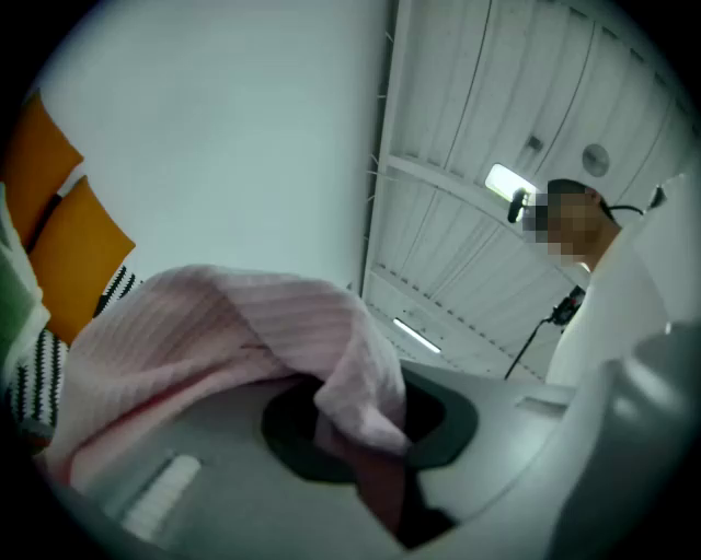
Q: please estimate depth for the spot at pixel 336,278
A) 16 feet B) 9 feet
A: B
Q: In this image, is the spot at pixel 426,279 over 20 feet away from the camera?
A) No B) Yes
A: A
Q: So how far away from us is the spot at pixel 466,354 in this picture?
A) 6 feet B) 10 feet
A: B
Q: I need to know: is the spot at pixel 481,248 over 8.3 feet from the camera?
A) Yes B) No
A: B
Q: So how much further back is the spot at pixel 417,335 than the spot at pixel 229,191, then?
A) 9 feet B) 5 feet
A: A
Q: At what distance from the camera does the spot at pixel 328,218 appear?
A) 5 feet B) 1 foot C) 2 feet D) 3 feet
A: A
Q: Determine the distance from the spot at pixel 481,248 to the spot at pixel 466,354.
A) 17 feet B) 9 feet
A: B
